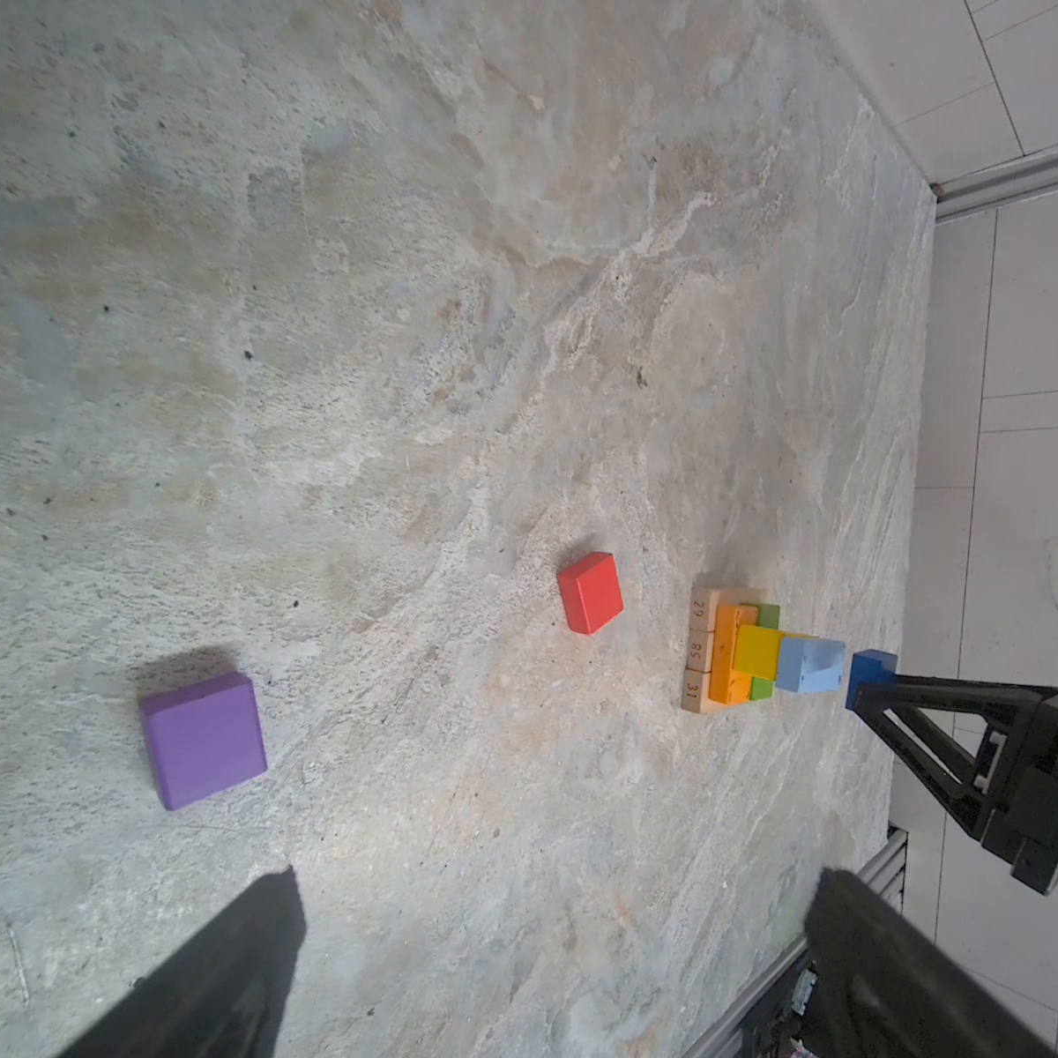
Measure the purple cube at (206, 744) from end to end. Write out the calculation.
Physical span ~ 3.3 cm
Edge pixels: (190, 685), (220, 791)
Apparent span = sqrt((220 - 190)**2 + (791 - 685)**2) = 110 px
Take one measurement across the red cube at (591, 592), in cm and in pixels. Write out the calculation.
Physical span ~ 3.5 cm
Edge pixels: (582, 557), (600, 627)
Apparent span = sqrt((600 - 582)**2 + (627 - 557)**2) = 72 px
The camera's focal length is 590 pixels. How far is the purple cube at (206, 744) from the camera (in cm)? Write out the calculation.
Depth = focal length * physical span / apparent span = 590 * 3.3 / 110 = 17.7 cm
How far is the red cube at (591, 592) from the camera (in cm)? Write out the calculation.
Depth = focal length * physical span / apparent span = 590 * 3.5 / 72 = 28.7 cm
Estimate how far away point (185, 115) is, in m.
0.18
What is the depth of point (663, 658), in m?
0.37
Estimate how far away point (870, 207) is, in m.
0.55
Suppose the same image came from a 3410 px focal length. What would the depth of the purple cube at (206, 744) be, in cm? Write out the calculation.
Depth = focal length * physical span / apparent span = 3410 * 3.3 / 110 = 102.3 cm
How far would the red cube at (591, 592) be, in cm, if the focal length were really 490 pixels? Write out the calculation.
Depth = focal length * physical span / apparent span = 490 * 3.5 / 72 = 23.8 cm
